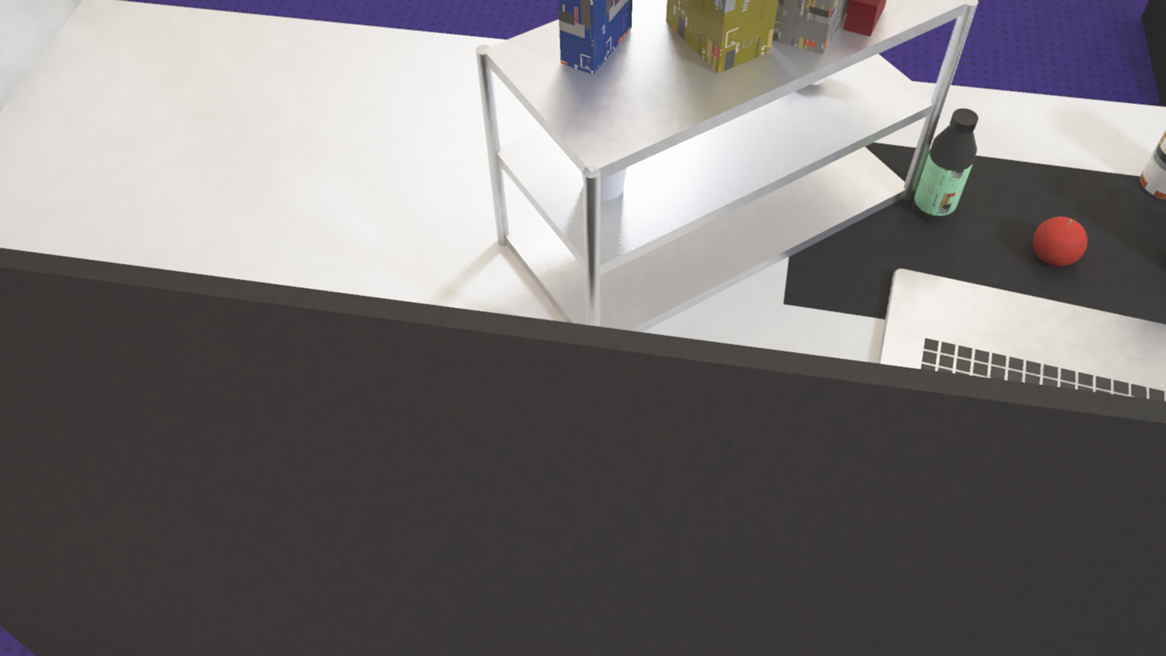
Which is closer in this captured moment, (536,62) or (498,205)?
(536,62)

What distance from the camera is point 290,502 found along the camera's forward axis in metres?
1.156

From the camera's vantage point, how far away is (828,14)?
3.532 feet

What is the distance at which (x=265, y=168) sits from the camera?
145.4 centimetres

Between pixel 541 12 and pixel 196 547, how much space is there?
2.159m

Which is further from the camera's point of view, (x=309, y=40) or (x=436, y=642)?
(x=309, y=40)

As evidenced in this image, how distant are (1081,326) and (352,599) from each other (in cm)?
94.1

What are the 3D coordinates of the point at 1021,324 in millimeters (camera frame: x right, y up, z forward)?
(513, 4, 1264)

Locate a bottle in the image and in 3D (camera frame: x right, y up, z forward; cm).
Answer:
(947, 168), at (44.0, 19.2, 130.2)

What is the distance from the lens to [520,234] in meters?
1.354

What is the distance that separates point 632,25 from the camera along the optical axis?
1.149 m

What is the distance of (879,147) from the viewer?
57.54 inches

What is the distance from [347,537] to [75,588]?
0.558 metres

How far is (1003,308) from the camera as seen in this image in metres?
1.278

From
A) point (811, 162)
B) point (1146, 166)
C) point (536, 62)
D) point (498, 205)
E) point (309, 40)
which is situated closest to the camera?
point (536, 62)

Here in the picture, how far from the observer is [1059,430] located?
2.669 feet

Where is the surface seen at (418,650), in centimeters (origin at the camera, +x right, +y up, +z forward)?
(-22.3, -43.7, 146.3)

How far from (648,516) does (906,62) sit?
2.250 meters
